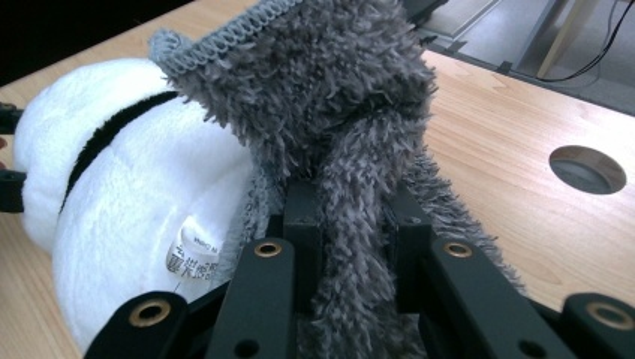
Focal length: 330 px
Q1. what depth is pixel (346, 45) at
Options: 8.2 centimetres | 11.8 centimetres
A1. 8.2 centimetres

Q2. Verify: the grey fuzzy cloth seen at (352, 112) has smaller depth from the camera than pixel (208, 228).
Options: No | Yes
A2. Yes

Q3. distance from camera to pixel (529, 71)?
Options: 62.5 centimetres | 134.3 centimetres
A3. 134.3 centimetres

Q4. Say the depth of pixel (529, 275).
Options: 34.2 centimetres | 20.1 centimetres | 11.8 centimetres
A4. 20.1 centimetres

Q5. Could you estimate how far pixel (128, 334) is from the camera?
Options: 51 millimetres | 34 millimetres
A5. 51 millimetres

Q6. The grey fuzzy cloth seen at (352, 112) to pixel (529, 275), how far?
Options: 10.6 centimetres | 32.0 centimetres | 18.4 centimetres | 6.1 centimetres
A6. 18.4 centimetres

